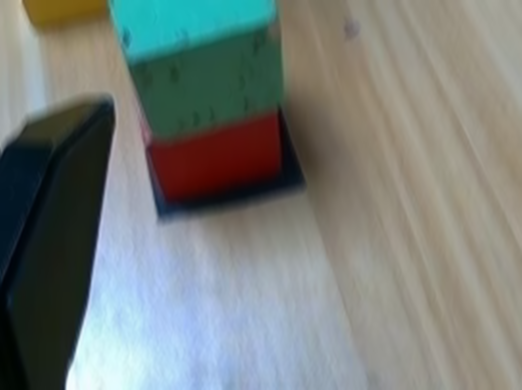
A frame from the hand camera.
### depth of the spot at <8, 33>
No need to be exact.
About 29 centimeters

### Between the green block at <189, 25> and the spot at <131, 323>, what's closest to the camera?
The green block at <189, 25>

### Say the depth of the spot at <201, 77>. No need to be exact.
About 20 centimeters

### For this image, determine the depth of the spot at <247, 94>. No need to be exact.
About 21 centimeters

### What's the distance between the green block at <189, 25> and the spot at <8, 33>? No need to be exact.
About 13 centimeters

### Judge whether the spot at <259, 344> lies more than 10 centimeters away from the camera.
Yes

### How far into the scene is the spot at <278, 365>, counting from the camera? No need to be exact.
About 22 centimeters

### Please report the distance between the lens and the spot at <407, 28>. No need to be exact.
About 28 centimeters

